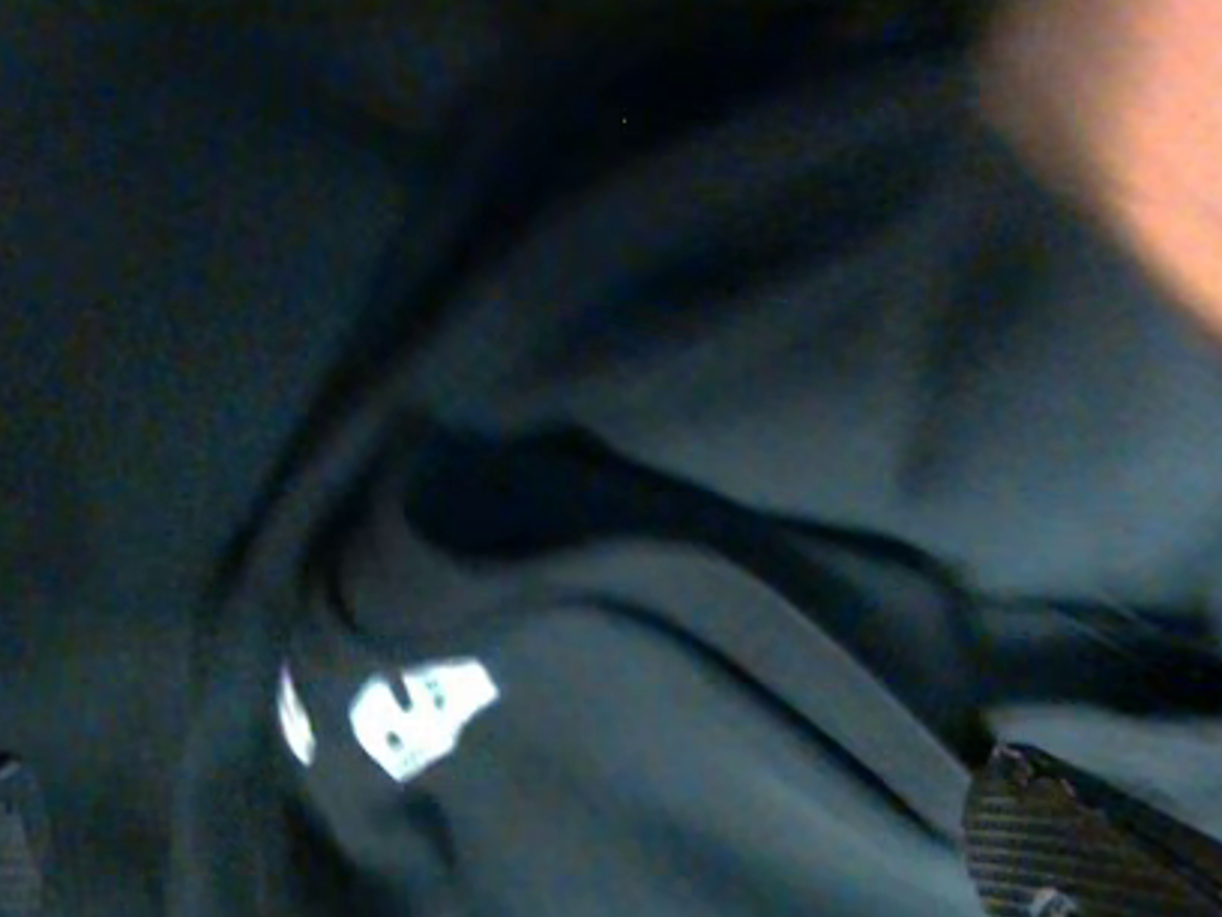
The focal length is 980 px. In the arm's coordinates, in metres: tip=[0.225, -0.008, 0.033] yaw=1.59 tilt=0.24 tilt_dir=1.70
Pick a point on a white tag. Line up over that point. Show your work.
White tag: pixel (396, 723)
Where the gripper would land: (424, 567)
Gap right in the image: about -0.005 m
Gap up in the image: about -0.027 m
Image right, in the arm's axes = (cos(yaw), sin(yaw)) = (cos(1.59), sin(1.59)) = (-0.019, 1.000)
Image up, in the arm's axes = (-sin(yaw), cos(yaw)) = (-1.000, -0.019)
Move = gap right * image right + gap up * image up = -0.005 * (-0.019, 1.000) + (-0.027) * (-1.000, -0.019) = (0.027, -0.004) m
Target = tip + move = (0.225, -0.008) + (0.027, -0.004) = (0.252, -0.012) m
Distance to move = sqrt(0.027^2 + (-0.004)^2) = 0.027 m
Lined up before moving (within 0.02 m)? 0.027 >= 0.02, so no
